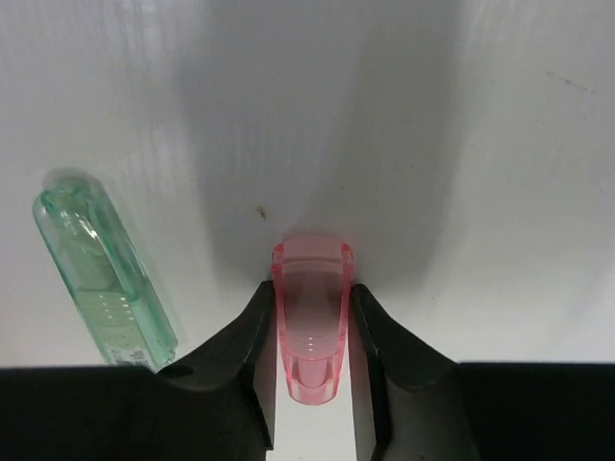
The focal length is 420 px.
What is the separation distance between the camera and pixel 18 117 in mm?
119

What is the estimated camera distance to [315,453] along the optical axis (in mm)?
220

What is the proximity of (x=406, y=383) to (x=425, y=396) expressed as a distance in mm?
21

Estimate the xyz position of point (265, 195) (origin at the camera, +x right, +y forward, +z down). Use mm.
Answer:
(-13, 127, -11)

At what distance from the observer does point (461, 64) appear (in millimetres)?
99

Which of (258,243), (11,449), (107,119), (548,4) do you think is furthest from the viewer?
(258,243)

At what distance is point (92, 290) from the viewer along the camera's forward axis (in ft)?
0.474

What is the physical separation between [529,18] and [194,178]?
0.096 meters

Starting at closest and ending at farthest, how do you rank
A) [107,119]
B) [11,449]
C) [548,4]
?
1. [11,449]
2. [548,4]
3. [107,119]

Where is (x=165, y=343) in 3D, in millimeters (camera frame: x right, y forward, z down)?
(-56, 165, 44)

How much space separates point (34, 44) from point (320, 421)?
0.185 metres

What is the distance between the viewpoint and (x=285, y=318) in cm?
13.8

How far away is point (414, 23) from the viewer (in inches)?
3.73

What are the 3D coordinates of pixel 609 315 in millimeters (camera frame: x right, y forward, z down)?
(109, 144, 31)

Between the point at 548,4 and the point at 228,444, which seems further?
the point at 548,4

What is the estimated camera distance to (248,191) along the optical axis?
0.414ft

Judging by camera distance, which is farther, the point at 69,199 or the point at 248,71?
the point at 69,199

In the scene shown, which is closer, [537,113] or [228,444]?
[228,444]

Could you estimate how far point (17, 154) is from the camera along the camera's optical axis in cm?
12.6

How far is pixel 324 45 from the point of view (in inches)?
3.93

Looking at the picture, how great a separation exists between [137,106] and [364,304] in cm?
8.3

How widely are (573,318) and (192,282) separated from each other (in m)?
0.139

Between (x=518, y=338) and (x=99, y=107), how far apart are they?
6.32 inches
